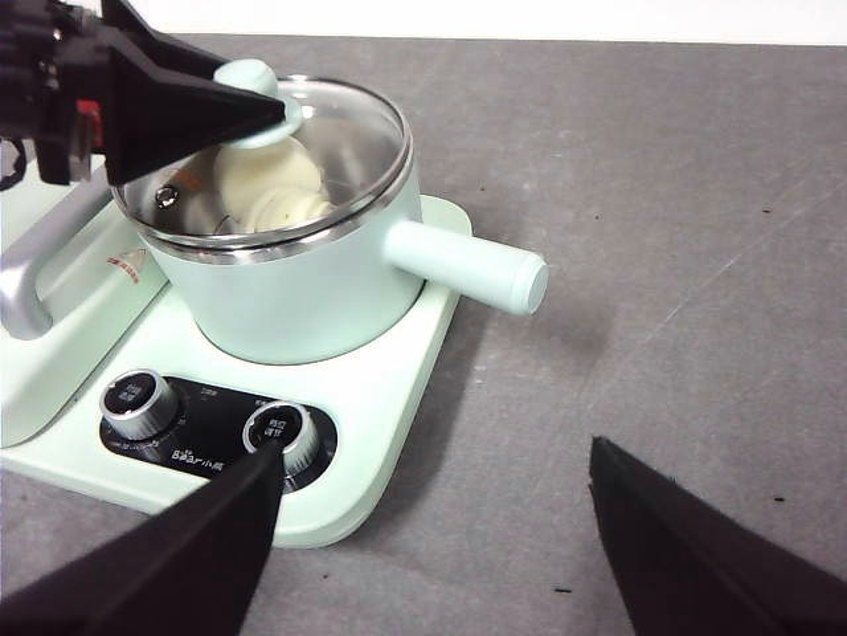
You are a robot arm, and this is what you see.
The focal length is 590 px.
[request] Need the left-right offset of the pale buns seen at column 273, row 184 wrt the fingertips.
(A) left by 93mm (B) right by 93mm
[reply] (A) left by 93mm
[request] Work out how far left or right the steamer seen at column 291, row 297 is from the claw.
(A) left by 72mm (B) right by 72mm
[reply] (A) left by 72mm
[request] What is the remaining forward travel for the fingers to reach the pale buns seen at column 273, row 184?
(A) 719mm (B) 245mm (C) 419mm
[reply] (B) 245mm
[request] Approach-axis distance from fingertips to the steamer seen at column 291, row 297, please.
(A) 104mm (B) 180mm
[reply] (B) 180mm
